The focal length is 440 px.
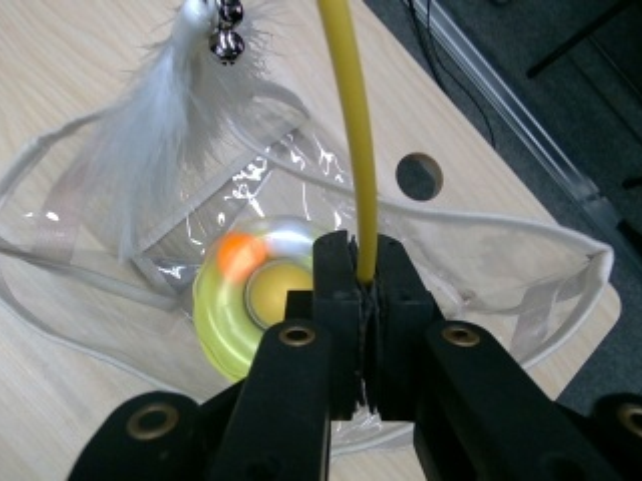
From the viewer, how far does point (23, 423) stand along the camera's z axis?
33.0 centimetres

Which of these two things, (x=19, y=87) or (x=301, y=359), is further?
(x=19, y=87)

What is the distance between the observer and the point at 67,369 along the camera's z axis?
0.341 meters

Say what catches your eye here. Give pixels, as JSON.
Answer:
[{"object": "thin yellow wand", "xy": [350, 121]}, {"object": "white feather", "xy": [163, 121]}]

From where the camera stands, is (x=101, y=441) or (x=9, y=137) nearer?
(x=101, y=441)

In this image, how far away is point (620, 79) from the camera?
1.287m

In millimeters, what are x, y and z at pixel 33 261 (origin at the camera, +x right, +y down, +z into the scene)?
(-183, 13, 273)

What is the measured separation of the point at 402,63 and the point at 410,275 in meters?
0.405

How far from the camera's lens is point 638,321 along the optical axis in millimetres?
1177

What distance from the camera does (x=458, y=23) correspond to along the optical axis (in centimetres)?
119.9

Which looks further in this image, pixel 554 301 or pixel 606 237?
pixel 606 237

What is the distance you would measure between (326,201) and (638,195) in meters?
1.232

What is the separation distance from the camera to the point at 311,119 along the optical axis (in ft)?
1.347

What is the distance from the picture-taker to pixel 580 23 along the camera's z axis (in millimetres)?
1282

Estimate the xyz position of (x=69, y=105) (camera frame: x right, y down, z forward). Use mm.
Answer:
(-219, -118, 374)

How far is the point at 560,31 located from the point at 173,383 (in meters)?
1.423

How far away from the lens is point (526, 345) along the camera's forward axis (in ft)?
0.793

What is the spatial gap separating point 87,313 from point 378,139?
0.991 ft
